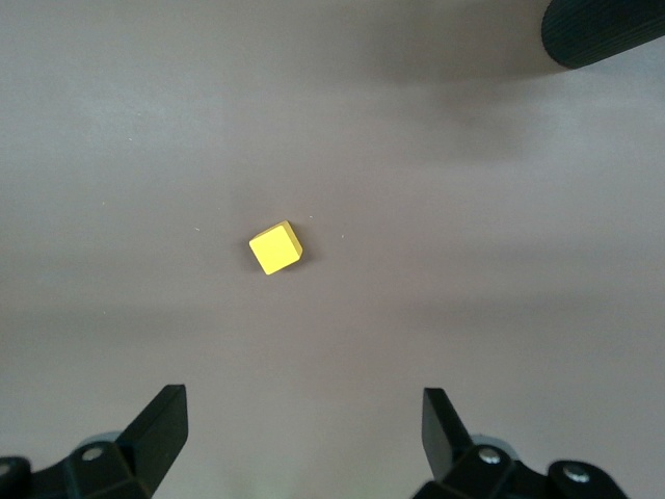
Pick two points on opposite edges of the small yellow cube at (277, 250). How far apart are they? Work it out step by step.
True size ≈ 5.1 cm
Edges: (267, 229), (285, 266)
Size in pixels = √((285 − 267)² + (266 − 229)²) = 41 px
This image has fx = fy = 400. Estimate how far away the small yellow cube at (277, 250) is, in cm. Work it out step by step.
Depth = focal length × true size ÷ size in pixels = 400 × 5.1 ÷ 41 = 49.8 cm
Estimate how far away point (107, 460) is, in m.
0.105
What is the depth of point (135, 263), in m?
0.564
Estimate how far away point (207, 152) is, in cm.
53.1
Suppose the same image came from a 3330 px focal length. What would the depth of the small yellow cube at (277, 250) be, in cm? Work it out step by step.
Depth = focal length × true size ÷ size in pixels = 3330 × 5.1 ÷ 41 = 414.2 cm
